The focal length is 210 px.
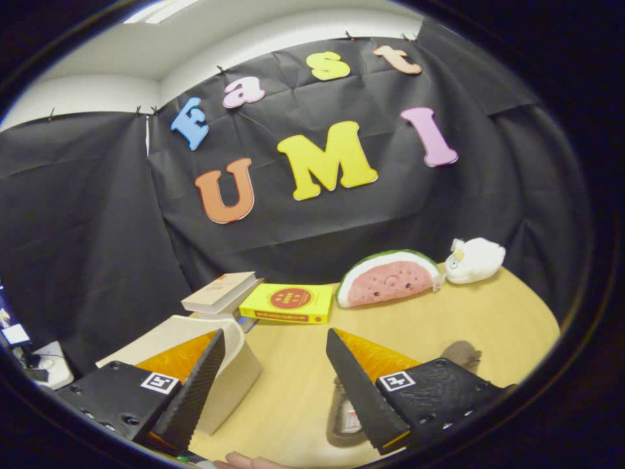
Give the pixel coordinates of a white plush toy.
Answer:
(474,259)

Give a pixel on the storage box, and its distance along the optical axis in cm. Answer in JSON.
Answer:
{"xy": [230, 374], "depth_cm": 24.8}

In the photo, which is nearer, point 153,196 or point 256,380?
point 256,380

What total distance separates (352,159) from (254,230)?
56.8 cm

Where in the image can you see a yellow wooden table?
(484, 325)

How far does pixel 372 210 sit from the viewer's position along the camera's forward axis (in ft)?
2.73

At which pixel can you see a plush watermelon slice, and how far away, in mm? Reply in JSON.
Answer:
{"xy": [387, 279], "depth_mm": 533}

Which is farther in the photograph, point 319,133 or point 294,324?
point 319,133

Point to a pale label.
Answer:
(350, 417)

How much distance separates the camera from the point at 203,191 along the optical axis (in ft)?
3.19

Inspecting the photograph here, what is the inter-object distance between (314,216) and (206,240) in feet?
1.88

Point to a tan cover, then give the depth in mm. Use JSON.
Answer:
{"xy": [220, 292], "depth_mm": 604}

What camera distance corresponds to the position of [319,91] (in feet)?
2.49

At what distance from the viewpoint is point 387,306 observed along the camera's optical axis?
527 millimetres

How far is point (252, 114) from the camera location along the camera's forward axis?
846mm

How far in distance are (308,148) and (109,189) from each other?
1.16m

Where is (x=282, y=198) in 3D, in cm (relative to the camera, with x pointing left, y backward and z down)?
(13.0, -90.2, -17.9)

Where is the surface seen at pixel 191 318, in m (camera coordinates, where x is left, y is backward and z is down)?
(0.241, -0.343, 0.200)

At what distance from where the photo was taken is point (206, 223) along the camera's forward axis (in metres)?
0.99

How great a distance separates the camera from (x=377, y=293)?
1.773 feet

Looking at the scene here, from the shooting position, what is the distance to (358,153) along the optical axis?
79.7 centimetres

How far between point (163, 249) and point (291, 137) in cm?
96.1

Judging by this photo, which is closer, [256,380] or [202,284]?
[256,380]
